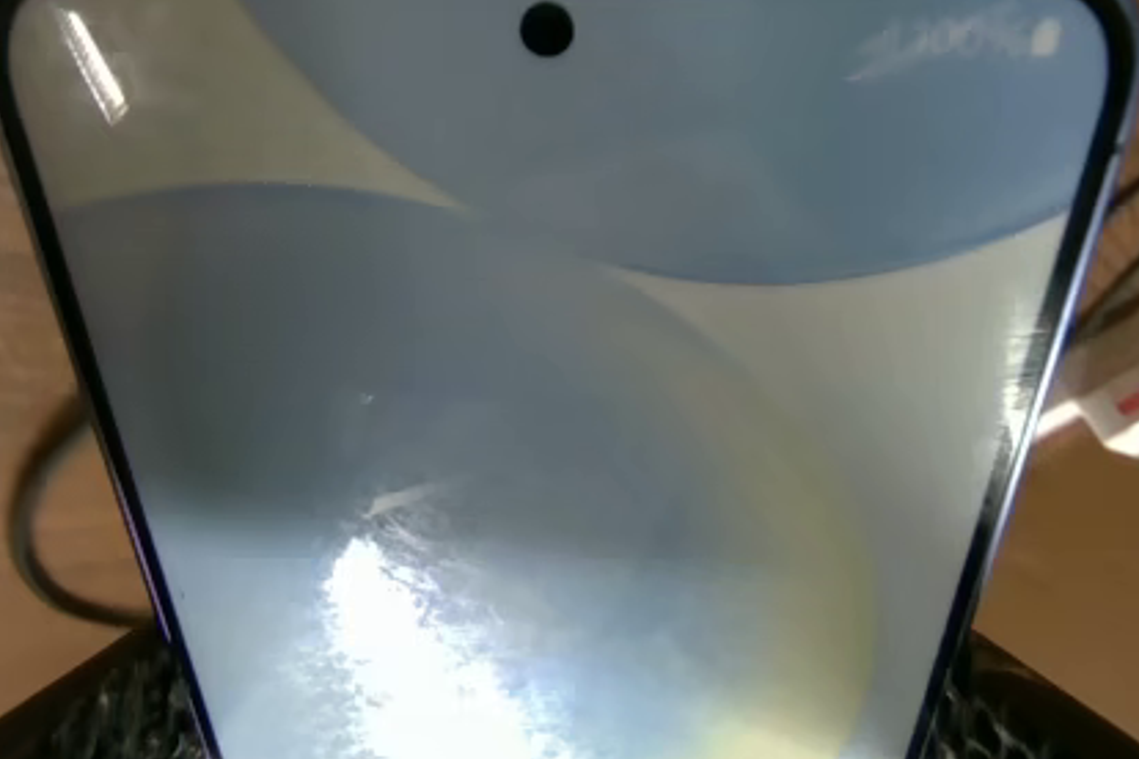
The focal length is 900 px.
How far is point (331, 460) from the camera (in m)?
0.08
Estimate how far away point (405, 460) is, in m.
0.08
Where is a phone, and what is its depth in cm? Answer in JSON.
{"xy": [565, 235], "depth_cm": 6.5}
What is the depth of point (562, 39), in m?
0.06
